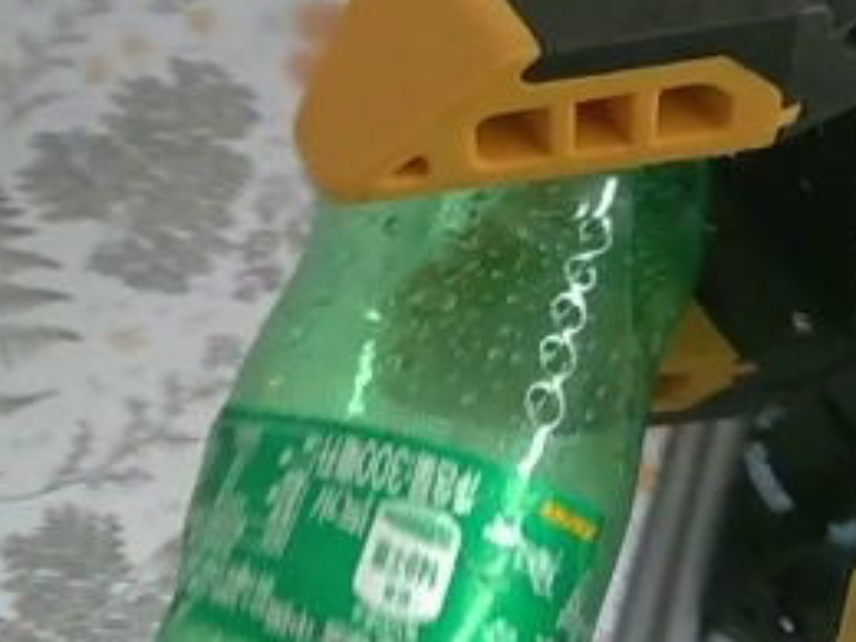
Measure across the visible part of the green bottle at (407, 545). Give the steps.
Actual span ~ 5.5 cm
Opposite edges: (195, 487), (601, 599)
Span in the image = sqrt((601 - 195)**2 + (599 - 487)**2) = 421 px
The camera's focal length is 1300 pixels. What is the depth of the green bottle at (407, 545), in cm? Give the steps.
Depth = focal length * actual span / span in the image = 1300 * 5.5 / 421 = 17.0 cm
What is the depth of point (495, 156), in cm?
17.0
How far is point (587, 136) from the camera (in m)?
0.171
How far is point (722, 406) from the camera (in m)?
0.235
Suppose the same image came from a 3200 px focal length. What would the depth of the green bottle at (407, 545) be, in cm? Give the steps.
Depth = focal length * actual span / span in the image = 3200 * 5.5 / 421 = 41.8 cm
